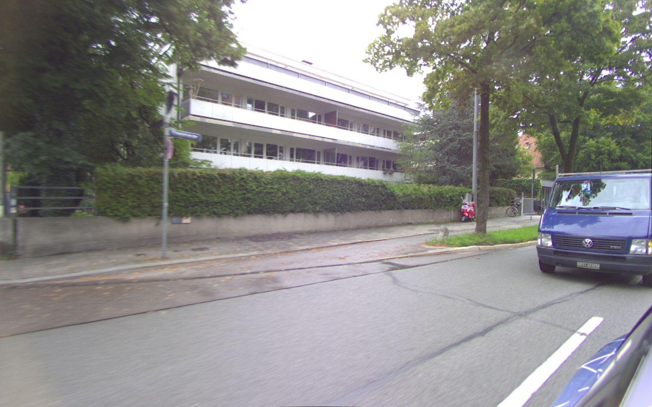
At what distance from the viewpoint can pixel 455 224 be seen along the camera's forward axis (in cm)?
1721

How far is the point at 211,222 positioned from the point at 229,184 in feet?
4.05

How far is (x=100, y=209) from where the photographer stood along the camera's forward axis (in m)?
8.46

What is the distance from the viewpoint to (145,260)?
7.18m

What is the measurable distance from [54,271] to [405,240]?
9238 millimetres

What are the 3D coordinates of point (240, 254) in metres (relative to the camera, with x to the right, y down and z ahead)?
(-1.99, 1.30, 8.24)

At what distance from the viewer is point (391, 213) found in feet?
51.9

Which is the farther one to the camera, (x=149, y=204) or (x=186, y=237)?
(x=186, y=237)

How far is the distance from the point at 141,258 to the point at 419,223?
41.6 feet

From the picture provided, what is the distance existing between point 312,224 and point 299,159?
15600mm

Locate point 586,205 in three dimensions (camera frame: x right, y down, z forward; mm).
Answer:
(5354, 114, 6808)

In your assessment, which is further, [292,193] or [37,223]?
[292,193]

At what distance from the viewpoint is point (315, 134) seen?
931 inches

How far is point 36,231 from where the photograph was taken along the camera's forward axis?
7.52m

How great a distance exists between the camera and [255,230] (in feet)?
36.6

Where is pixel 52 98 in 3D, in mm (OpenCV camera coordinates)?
(-6359, -2296, 7974)

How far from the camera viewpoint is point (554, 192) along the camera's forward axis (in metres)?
7.52

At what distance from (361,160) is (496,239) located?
18.1 metres

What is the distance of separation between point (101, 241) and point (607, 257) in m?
10.8

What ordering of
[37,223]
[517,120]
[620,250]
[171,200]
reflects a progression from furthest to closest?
[517,120] > [171,200] > [37,223] > [620,250]

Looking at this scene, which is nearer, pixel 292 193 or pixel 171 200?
pixel 171 200

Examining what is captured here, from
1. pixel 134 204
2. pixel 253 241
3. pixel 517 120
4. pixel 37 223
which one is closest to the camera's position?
pixel 37 223

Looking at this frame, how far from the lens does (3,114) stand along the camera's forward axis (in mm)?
11366
